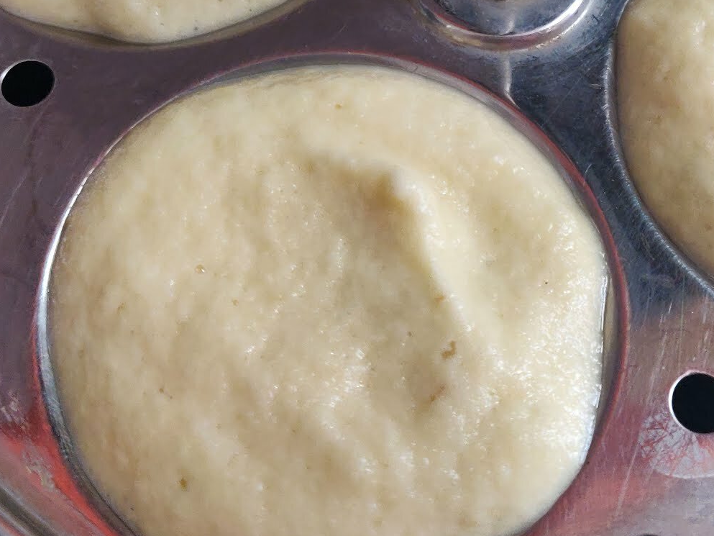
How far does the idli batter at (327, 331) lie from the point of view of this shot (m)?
0.18 metres
